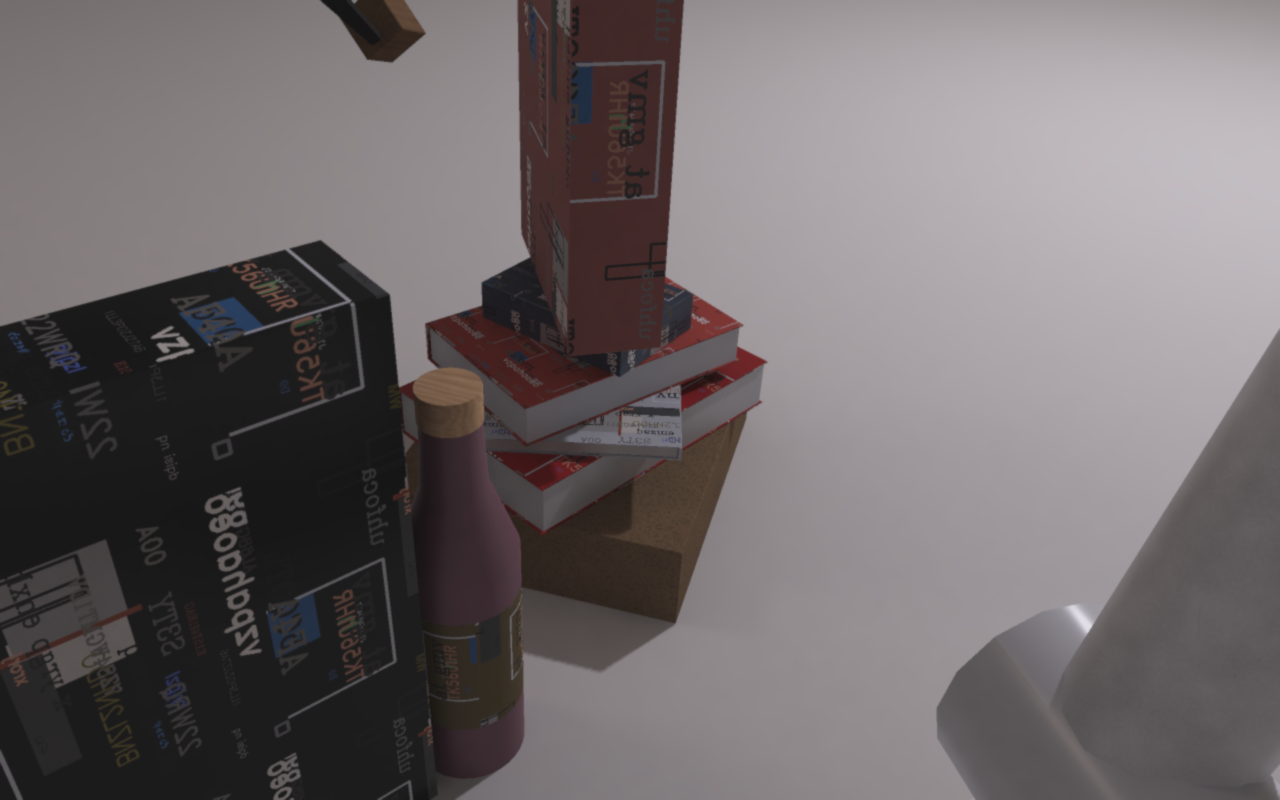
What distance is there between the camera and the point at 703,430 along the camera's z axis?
2.404 feet

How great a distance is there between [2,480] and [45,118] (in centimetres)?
119.4

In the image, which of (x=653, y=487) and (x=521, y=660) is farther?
(x=653, y=487)

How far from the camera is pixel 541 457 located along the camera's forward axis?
650 mm

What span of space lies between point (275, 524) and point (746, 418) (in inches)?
19.92

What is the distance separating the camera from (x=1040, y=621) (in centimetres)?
44.2

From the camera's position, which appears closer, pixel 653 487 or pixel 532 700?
pixel 532 700

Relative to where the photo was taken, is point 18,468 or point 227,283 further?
point 227,283

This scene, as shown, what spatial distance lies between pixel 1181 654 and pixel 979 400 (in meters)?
0.549

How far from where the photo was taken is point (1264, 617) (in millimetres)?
345

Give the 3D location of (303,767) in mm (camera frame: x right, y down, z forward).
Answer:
(-151, 165, 482)

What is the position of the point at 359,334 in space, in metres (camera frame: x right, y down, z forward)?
(-0.103, -0.024, 0.393)

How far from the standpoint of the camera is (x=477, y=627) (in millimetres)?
509

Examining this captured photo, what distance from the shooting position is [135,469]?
35.9 cm

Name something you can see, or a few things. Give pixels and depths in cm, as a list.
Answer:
- cube (390,27): 67.0 cm

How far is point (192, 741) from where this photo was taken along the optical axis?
431 millimetres

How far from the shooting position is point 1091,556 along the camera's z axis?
74.1 cm

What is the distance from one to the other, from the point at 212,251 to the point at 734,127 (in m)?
0.689
